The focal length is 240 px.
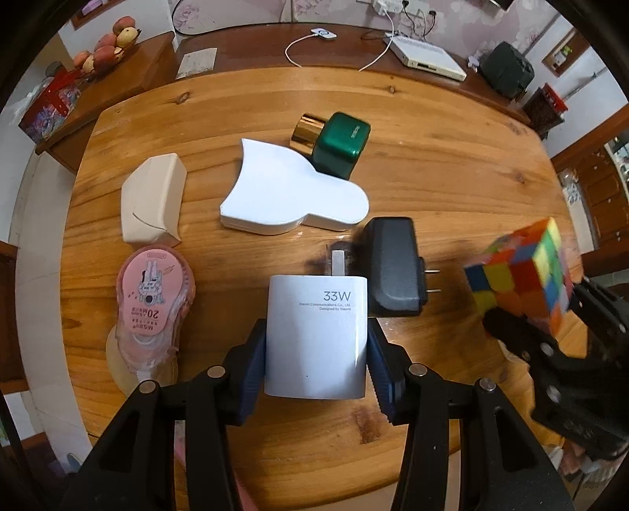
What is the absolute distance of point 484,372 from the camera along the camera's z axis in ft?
0.482

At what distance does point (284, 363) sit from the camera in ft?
0.306

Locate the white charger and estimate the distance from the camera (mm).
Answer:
[316,335], 97 mm

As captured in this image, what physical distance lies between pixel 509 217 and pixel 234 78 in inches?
11.78

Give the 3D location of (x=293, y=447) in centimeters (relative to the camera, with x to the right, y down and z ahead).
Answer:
(-1.4, 11.7, 12.0)

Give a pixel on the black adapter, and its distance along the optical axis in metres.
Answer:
(393,267), 0.126 metres

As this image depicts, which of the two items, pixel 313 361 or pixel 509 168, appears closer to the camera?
pixel 313 361

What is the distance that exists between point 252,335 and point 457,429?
0.580ft

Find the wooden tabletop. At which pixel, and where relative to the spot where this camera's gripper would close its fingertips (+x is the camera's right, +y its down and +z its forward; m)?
(432, 165), offset (0.100, -0.117, 0.046)

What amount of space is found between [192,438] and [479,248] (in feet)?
0.709

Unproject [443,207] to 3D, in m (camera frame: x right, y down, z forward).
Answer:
(0.101, -0.044, 0.169)

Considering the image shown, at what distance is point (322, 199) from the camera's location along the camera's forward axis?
0.440 feet

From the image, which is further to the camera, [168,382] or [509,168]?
[509,168]

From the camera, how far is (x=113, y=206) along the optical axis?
13.2 centimetres

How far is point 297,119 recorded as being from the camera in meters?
0.166

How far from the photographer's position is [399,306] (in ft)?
0.399

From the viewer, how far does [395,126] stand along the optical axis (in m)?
0.179

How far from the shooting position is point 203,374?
0.232 ft

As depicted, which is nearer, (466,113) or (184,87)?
(184,87)

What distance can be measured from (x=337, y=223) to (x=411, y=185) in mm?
77
